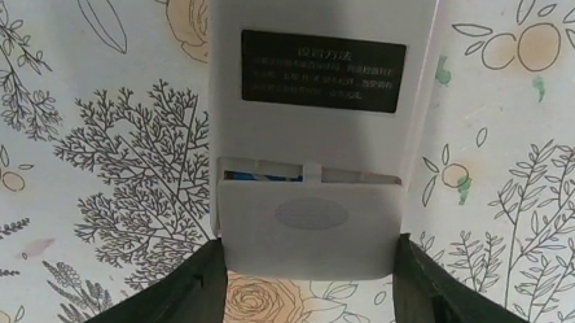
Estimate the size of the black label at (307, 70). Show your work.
True size ≈ 3.6 cm
Opposite edges: (243, 65), (400, 79)
Size in the image = sqrt((400 - 243)^2 + (79 - 65)^2) = 158 px
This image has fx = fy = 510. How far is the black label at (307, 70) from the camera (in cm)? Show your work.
Distance from the camera = focal length * true size / size in the image = 510 * 3.6 / 158 = 11.6 cm
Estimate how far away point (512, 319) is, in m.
0.09
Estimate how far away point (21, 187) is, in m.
0.16
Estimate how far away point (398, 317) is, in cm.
14.4
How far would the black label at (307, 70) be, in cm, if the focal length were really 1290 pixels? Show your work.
Distance from the camera = focal length * true size / size in the image = 1290 * 3.6 / 158 = 29.4 cm
